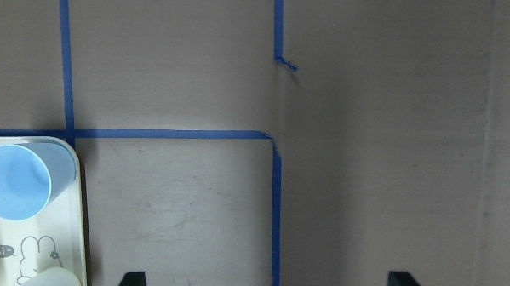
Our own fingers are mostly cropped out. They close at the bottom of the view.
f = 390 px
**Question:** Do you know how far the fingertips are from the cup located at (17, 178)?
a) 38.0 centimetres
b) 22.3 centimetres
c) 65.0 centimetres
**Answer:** a

